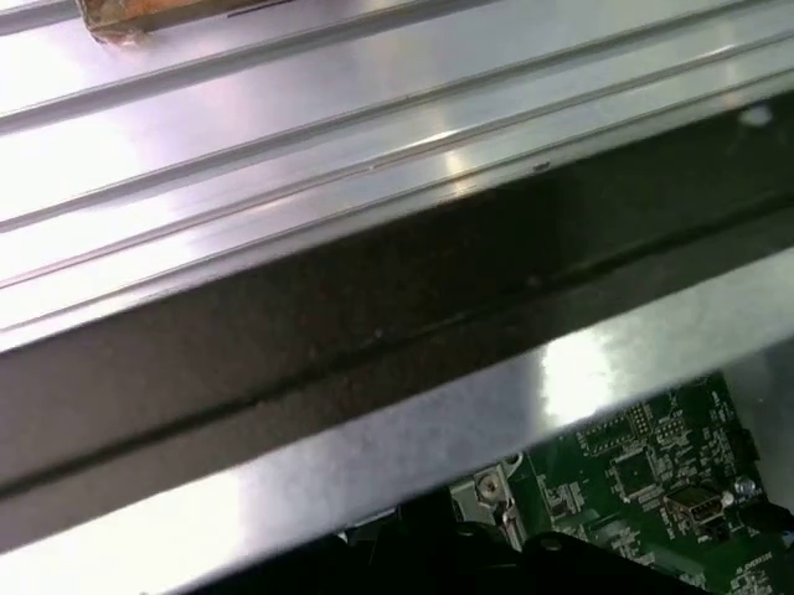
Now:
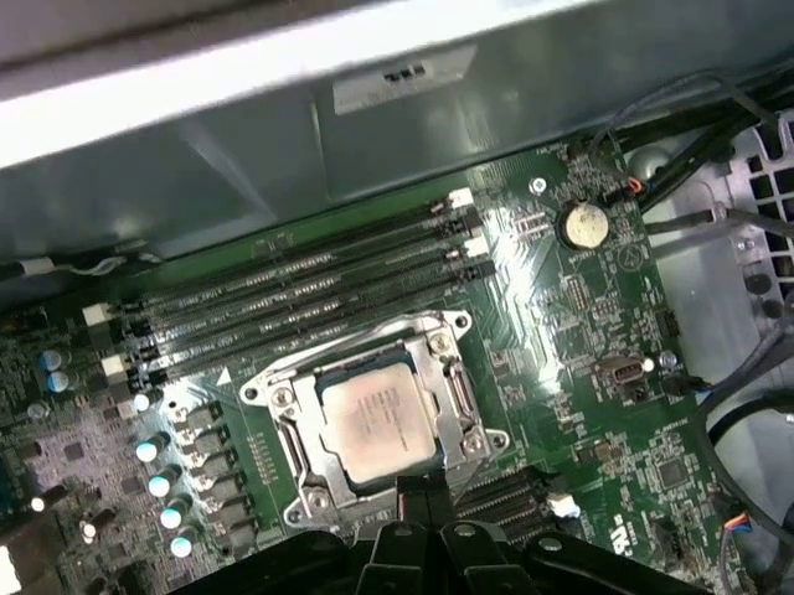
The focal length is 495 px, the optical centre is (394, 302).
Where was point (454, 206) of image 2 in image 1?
hidden
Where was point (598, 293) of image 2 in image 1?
[662, 413]
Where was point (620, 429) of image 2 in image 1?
[697, 570]
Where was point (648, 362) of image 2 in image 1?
[727, 495]
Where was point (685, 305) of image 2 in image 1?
[753, 415]
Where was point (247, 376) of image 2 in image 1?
hidden
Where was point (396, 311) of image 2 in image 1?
hidden
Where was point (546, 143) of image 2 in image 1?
hidden
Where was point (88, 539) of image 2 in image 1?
out of view
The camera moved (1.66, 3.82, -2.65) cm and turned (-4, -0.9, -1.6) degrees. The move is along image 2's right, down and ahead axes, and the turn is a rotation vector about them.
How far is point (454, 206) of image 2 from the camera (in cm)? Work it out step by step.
In image 1: hidden, so can't triangulate
Depth: about 19.8 cm
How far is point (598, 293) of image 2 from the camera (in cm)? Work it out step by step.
In image 1: (662, 413)
Lens distortion: small
With the camera's turn undone = (662, 413) rotated by (4, 0.9, 1.6) degrees = (666, 385)
Shift in y = 385 - 293 = 92 px
Pixels from centre = 385 - 302 = 83 px
Depth = (focal length * move down - pixels from centre * move ahead) / shift = (495 * 3.82 - 83 * (-2.65)) / 92 = (1890.9 - (-219.95)) / 92 = 2110.85 / 92 = 22.9 cm
